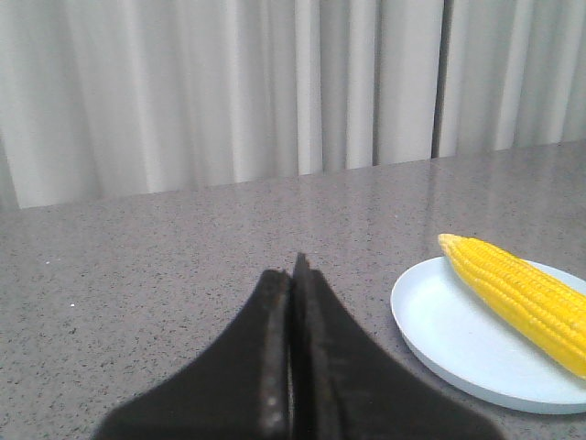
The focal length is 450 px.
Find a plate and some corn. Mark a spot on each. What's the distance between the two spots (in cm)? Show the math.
Plate: at (446, 324), depth ~ 37.6 cm
Corn: at (532, 300), depth ~ 34.1 cm
Offset in the image plane ~ 6.0 cm
Depth offset = 37.6 - 34.1 = 3.5 cm
Distance = sqrt(offset in the image plane**2 + depth offset**2) = sqrt(6.0**2 + 3.5**2) = 6.9 cm
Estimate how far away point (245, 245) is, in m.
0.52
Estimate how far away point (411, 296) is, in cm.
40.3
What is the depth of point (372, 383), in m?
0.07
